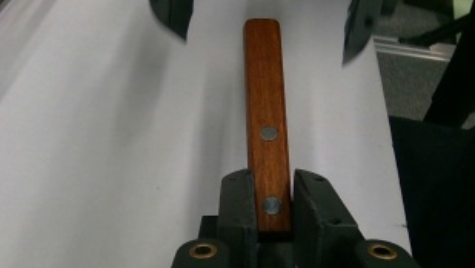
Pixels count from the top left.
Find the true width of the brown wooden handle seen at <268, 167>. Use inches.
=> Somewhere near 0.4 inches.
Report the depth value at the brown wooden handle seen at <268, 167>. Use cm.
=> I'd estimate 9.4 centimeters.
